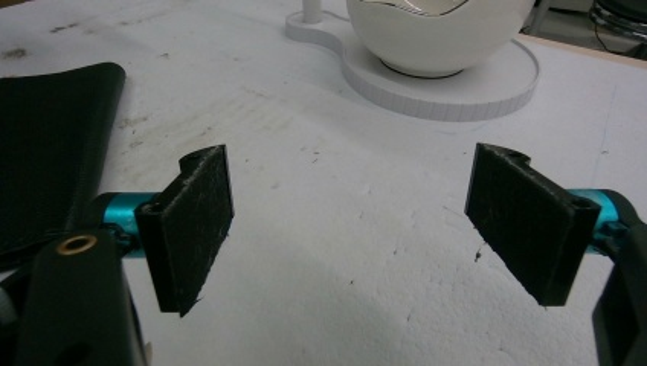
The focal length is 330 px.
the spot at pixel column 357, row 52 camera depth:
11.7 inches
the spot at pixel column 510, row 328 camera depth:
5.4 inches
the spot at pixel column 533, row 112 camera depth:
9.9 inches
